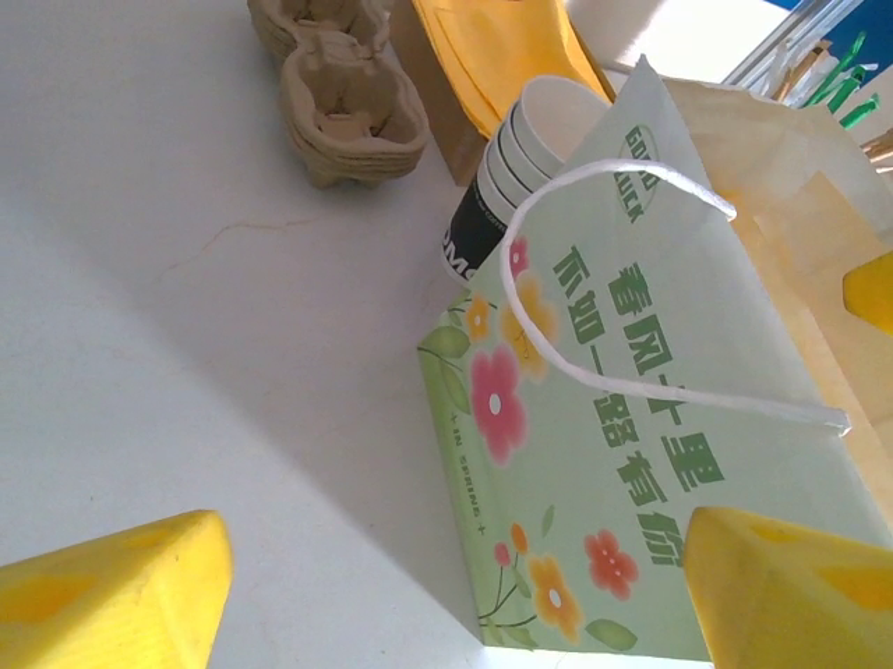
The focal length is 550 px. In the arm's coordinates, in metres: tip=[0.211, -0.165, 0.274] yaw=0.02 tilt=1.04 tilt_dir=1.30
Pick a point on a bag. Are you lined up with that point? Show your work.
Bag: at (624, 291)
Going straight down, the gripper lands at: (251, 613)
Offset right in the picture ~ 0.097 m
Offset up in the picture ~ 0.105 m
Picture right, in the arm's axes = (cos(yaw), sin(yaw)) = (cos(0.02), sin(0.02)) = (1.000, 0.020)
Picture up, in the arm's axes = (-sin(yaw), cos(yaw)) = (-0.020, 1.000)
Move = offset right * picture right + offset up * picture up = 0.097 * (1.000, 0.020) + 0.105 * (-0.020, 1.000) = (0.095, 0.107) m
New position = tip + move = (0.211, -0.165) + (0.095, 0.107) = (0.306, -0.058) m
Length of the move = sqrt(0.095**2 + 0.107**2) = 0.143 m
Lined up (within 0.02 m)? 0.143 >= 0.02, so no
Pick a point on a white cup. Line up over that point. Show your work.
White cup: at (556, 110)
Going straight down, the gripper lands at: (251, 613)
Offset right in the picture ~ 0.118 m
Offset up in the picture ~ 0.278 m
Picture right, in the arm's axes = (cos(yaw), sin(yaw)) = (cos(0.02), sin(0.02)) = (1.000, 0.020)
Picture up, in the arm's axes = (-sin(yaw), cos(yaw)) = (-0.020, 1.000)
Move = offset right * picture right + offset up * picture up = 0.118 * (1.000, 0.020) + 0.278 * (-0.020, 1.000) = (0.112, 0.280) m
New position = tip + move = (0.211, -0.165) + (0.112, 0.280) = (0.323, 0.115) m
Length of the move = sqrt(0.112**2 + 0.280**2) = 0.302 m
Lined up to begin with (within 0.02 m)? 0.302 >= 0.02, so no
